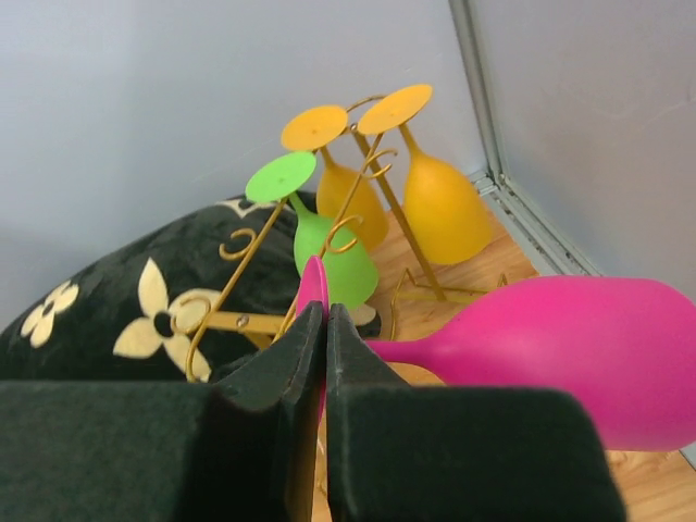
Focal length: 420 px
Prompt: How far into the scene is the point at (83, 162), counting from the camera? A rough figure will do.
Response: 69 cm.

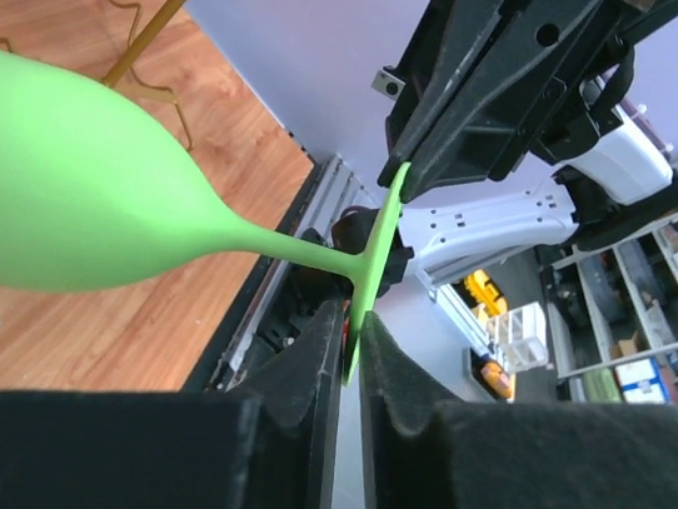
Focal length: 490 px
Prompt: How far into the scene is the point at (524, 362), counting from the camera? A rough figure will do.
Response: 226 cm.

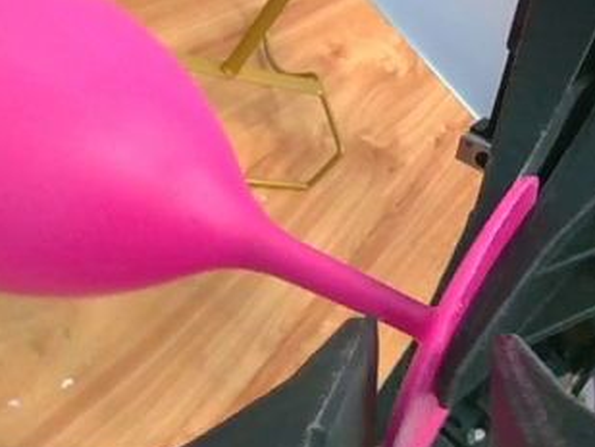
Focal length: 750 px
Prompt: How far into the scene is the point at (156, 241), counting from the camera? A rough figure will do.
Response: 16 cm.

